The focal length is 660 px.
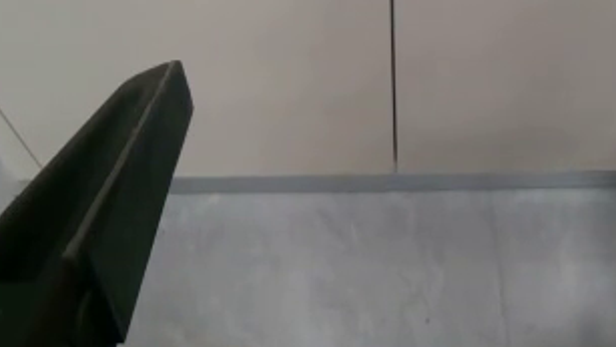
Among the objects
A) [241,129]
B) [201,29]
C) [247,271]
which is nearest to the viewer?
[201,29]

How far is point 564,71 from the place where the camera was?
0.57 m

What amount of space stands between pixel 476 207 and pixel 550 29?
30.4cm

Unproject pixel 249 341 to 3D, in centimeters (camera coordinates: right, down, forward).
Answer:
(-5.8, 17.2, 71.7)

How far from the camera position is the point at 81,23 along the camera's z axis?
0.54m

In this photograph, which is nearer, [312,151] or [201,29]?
[201,29]

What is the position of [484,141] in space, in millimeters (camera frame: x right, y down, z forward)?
(178, -33, 654)

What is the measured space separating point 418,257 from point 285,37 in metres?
0.33

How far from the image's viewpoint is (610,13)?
1.671ft

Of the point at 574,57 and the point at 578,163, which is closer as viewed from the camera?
the point at 574,57

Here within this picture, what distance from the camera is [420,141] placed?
2.156 ft

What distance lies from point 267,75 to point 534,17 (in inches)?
9.22

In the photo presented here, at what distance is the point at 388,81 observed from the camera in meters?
0.59

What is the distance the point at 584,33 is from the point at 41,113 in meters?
0.49

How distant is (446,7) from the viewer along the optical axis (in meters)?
0.51

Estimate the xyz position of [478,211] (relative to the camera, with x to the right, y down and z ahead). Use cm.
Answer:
(20.3, 4.5, 78.1)

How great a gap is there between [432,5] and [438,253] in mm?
335

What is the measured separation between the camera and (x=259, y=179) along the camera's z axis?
0.80 meters

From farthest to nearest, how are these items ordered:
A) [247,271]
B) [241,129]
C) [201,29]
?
[247,271], [241,129], [201,29]

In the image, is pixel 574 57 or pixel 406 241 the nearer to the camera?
pixel 574 57

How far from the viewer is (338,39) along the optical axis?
54.6cm

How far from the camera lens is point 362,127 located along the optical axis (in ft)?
2.10

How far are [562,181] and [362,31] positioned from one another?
38.5 centimetres
